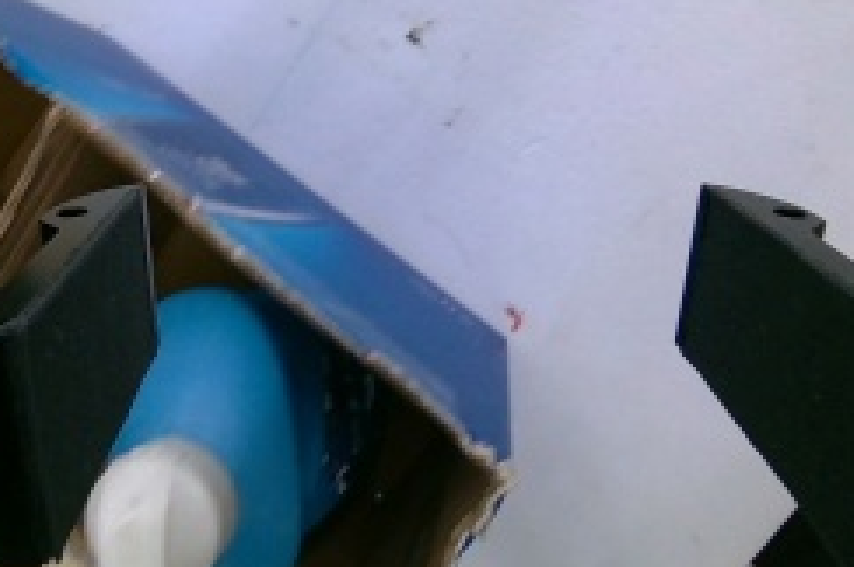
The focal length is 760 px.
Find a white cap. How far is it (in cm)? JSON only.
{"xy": [159, 509], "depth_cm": 16.2}
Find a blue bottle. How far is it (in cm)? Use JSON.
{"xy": [243, 435], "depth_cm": 18.8}
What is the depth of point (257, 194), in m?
0.267
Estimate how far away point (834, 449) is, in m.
0.077
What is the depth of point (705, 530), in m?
0.337
